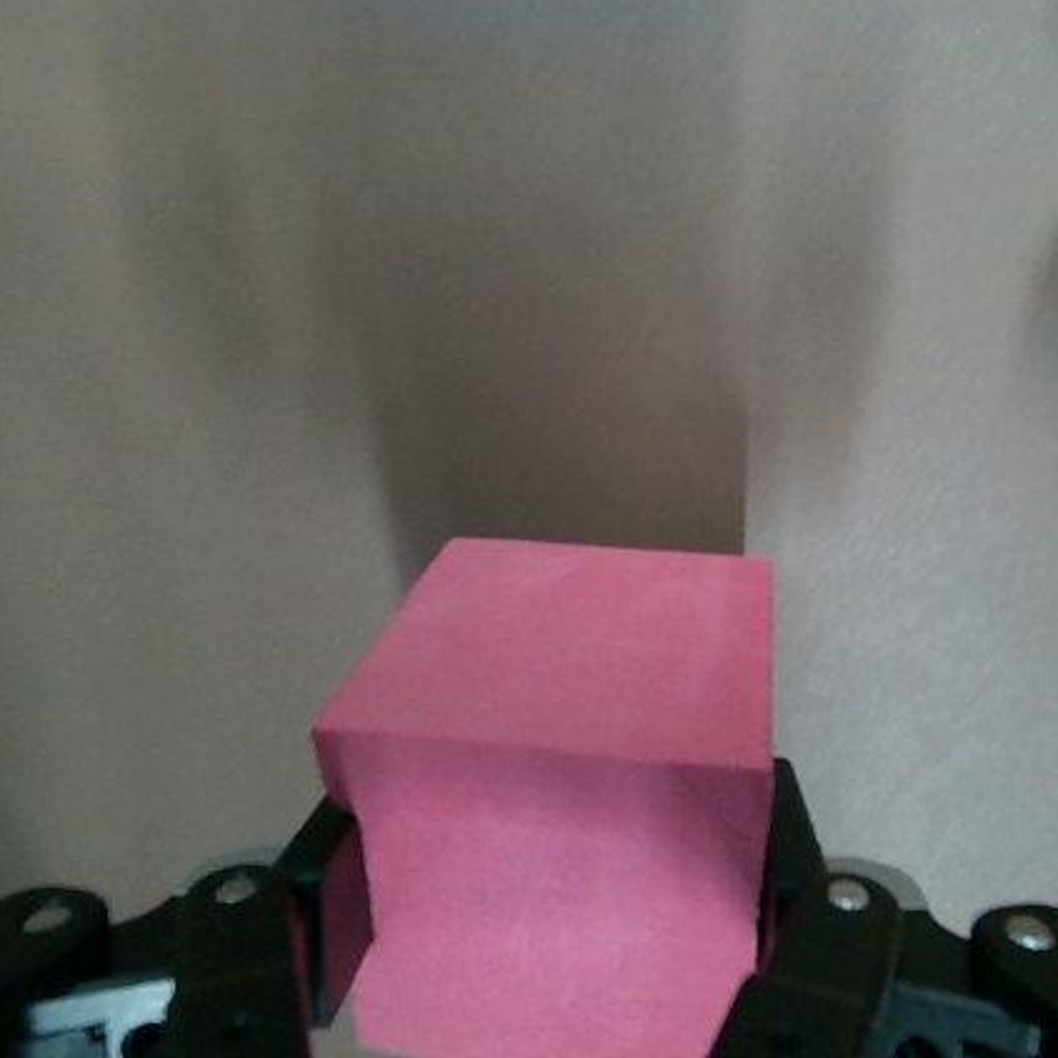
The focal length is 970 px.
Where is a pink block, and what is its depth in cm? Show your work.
Location: (544, 746)
Edges: (336, 799), (769, 799)
Apparent size = 769 − 336 = 433 px
Real size ≈ 5.7 cm
Distance = focal length × real size / apparent size = 970 × 5.7 / 433 = 12.8 cm
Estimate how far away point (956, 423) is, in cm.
18.5
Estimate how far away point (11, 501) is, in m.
0.213
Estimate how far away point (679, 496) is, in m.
0.195
